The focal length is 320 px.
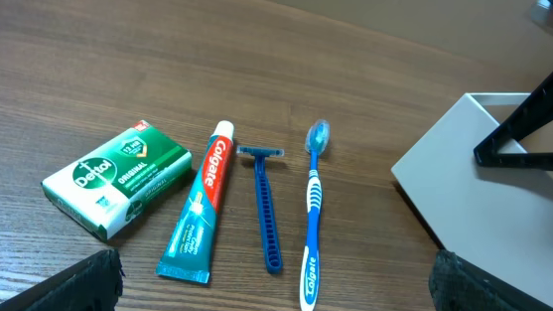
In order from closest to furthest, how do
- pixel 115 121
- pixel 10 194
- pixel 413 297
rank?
pixel 10 194
pixel 413 297
pixel 115 121

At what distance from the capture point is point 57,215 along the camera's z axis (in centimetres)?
22.3

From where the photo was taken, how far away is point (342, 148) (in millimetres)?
353

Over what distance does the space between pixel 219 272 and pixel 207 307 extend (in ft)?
0.079

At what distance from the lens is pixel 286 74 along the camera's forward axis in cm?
42.2

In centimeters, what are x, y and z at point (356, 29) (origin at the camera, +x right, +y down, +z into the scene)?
(14.7, -23.1, 58.5)

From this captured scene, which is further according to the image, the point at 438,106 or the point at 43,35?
the point at 438,106

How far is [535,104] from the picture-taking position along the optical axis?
0.209 metres

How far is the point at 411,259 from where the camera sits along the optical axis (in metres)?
0.281

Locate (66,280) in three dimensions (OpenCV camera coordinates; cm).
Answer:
(-4.8, 2.8, 7.3)

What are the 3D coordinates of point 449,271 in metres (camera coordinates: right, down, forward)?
(0.046, 0.031, 0.085)

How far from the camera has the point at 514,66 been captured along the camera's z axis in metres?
0.669

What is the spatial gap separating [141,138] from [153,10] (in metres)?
0.271

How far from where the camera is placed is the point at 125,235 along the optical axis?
8.91 inches

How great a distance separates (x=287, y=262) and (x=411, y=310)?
10.4cm

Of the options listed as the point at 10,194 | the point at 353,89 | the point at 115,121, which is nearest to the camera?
the point at 10,194

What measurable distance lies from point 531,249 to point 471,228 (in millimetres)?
43

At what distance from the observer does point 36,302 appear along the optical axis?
2.53 inches

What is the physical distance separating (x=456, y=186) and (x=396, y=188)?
0.074 meters

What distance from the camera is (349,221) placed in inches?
11.42

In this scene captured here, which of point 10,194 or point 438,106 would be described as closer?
point 10,194

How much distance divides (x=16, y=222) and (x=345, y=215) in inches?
9.83

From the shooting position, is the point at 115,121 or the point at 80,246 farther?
the point at 115,121
